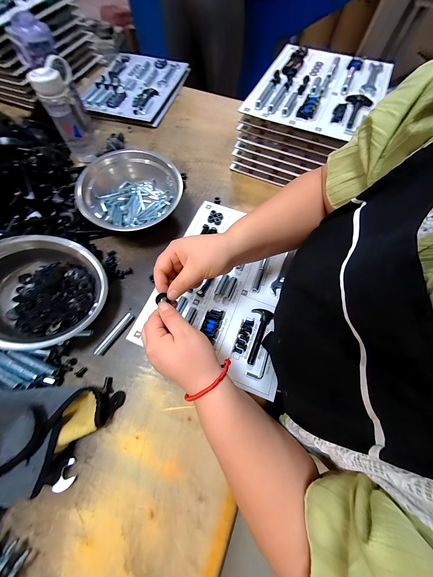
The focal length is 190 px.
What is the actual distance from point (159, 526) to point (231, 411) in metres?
0.229

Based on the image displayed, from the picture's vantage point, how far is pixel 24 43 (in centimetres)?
42.6

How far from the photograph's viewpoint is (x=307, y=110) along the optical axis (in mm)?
408

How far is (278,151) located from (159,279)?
1.455ft

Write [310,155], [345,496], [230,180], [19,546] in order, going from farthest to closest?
1. [230,180]
2. [310,155]
3. [19,546]
4. [345,496]

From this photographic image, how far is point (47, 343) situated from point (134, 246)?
0.805 ft

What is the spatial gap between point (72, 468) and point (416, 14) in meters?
2.604

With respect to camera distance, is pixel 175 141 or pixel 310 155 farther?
pixel 175 141

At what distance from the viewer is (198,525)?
26.6cm

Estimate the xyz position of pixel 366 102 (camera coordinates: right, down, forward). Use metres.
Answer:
(0.326, -0.405, 0.417)

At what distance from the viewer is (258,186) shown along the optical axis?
20.68 inches

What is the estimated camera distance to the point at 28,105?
2.079ft

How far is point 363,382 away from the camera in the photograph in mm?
144

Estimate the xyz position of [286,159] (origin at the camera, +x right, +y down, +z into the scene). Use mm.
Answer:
(172, -316, 470)

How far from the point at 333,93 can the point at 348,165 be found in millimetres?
387

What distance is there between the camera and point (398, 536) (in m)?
0.104

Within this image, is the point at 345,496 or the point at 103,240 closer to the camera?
the point at 345,496

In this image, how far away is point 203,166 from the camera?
0.557 meters

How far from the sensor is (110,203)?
0.449 metres

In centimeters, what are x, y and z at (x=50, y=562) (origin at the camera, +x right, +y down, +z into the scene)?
(-22.0, 36.3, 25.4)

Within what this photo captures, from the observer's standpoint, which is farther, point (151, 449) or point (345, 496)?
point (151, 449)

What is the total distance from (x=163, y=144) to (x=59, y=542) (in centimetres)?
85.4

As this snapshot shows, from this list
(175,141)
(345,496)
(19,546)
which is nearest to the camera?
(345,496)
